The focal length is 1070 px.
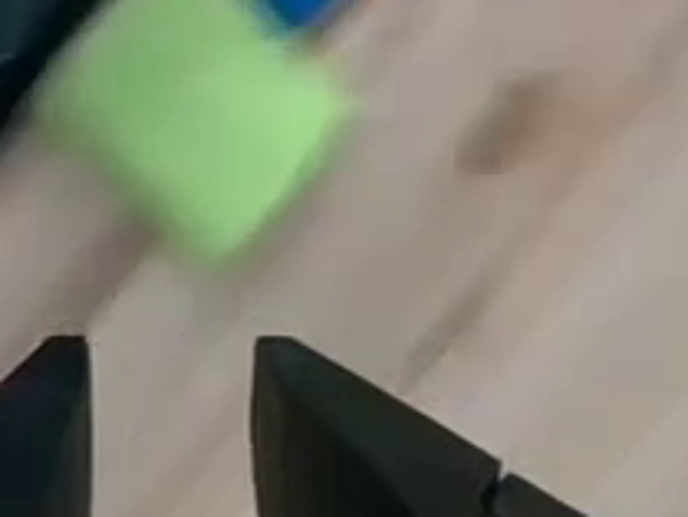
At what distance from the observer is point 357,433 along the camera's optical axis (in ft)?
0.274

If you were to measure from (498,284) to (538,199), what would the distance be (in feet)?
0.099

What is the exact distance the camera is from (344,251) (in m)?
0.340

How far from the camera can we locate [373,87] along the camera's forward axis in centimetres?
33.1

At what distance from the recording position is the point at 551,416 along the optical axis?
0.385 meters

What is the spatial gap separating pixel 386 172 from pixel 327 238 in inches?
1.07

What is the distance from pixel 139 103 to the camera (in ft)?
0.951

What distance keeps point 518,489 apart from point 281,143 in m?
0.238

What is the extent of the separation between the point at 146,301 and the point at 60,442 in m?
0.242

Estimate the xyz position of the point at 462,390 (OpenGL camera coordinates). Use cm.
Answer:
(3.6, -4.3, -36.8)

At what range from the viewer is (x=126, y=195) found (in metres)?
0.307

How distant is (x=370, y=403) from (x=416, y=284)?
26.2 cm

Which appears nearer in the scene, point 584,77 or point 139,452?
point 139,452

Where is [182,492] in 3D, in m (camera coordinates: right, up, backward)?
(-0.051, -0.073, -0.335)

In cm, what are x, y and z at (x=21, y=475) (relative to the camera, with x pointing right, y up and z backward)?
(-2.2, -1.5, -7.1)

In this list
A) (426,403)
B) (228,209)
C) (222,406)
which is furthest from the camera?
(426,403)

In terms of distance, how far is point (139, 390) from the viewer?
1.057 ft

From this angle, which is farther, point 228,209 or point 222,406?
point 222,406

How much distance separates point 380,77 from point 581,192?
0.267 feet

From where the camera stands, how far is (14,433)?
77 millimetres

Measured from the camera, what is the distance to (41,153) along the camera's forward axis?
294mm

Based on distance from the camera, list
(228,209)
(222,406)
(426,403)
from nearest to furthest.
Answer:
(228,209) → (222,406) → (426,403)
